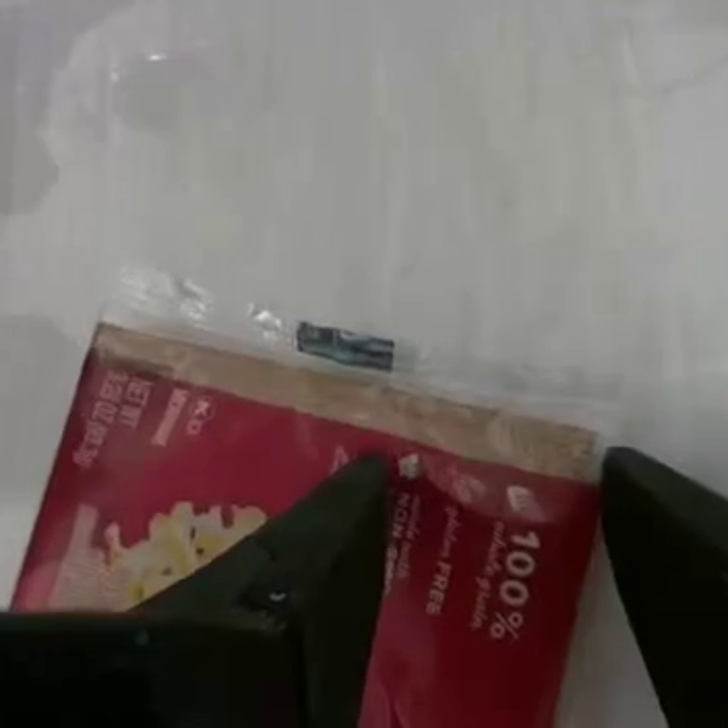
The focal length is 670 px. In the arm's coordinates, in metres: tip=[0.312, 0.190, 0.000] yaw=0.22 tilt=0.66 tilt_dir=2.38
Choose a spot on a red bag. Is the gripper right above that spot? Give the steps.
Red bag: at (447, 584)
Going straight down, the gripper lands at: (494, 471)
Offset right in the image ≈ -0.004 m
Offset up in the image ≈ -0.017 m
Image right, in the arm's axes = (cos(yaw), sin(yaw)) = (cos(0.22), sin(0.22)) = (0.976, 0.218)
Image up, in the arm's axes = (-sin(yaw), cos(yaw)) = (-0.218, 0.976)
Move = offset right * image right + offset up * image up = -0.004 * (0.976, 0.218) + (-0.017) * (-0.218, 0.976) = (0.000, -0.017) m
Target = tip + move = (0.312, 0.190) + (0.000, -0.017) = (0.312, 0.173) m
Distance to move = sqrt(0.000^2 + (-0.017)^2) = 0.017 m
Lined up (within 0.02 m)? 0.017 < 0.02, so yes
